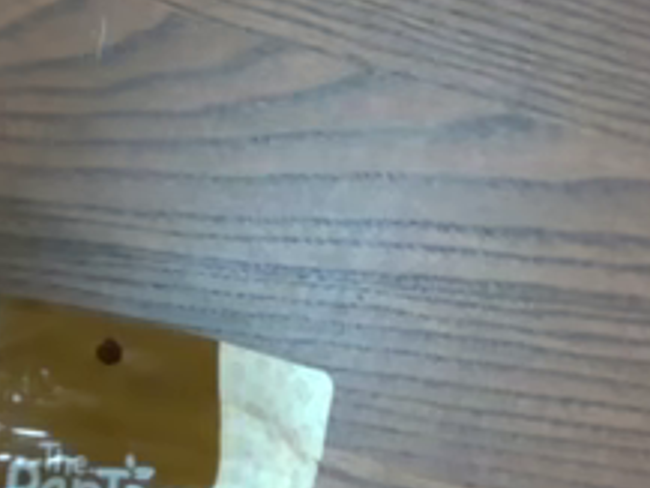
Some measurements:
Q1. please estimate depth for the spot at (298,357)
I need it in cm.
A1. approx. 30.8 cm

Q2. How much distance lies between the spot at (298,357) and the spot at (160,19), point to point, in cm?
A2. approx. 11.3 cm

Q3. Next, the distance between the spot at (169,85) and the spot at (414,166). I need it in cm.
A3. approx. 8.1 cm

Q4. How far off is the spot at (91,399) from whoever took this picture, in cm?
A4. approx. 25.1 cm

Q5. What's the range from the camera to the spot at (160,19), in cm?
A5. approx. 30.3 cm

